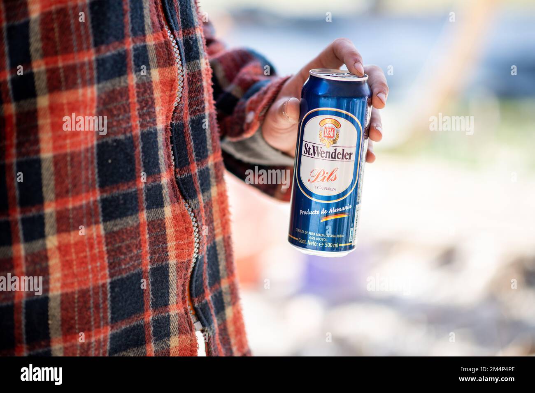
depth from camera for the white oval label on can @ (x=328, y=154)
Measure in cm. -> ~67.0 cm
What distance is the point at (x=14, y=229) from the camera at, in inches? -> ~22.5 in
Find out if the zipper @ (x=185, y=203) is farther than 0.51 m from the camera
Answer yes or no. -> yes
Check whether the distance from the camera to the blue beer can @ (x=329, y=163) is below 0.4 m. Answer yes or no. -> no
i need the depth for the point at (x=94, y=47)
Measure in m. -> ~0.579 m
